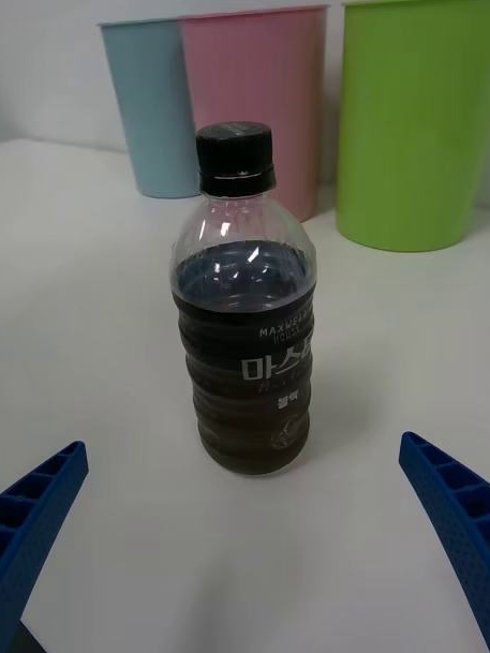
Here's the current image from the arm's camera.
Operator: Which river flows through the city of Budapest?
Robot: The Danube flows through Budapest.
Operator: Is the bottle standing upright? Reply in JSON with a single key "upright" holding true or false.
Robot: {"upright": true}
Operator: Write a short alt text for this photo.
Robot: A bottle of dark drink stands on a white surface between two blue gripper fingers, with three colourful bins behind it.
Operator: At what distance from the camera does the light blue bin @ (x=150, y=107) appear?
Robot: 0.561 meters.
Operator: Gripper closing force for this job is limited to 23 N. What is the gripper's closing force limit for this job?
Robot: 23 N
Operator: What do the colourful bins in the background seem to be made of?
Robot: Plastic
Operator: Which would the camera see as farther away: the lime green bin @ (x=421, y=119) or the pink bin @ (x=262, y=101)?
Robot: The pink bin.
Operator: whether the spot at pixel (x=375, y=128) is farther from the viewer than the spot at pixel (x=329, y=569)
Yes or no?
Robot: Yes.
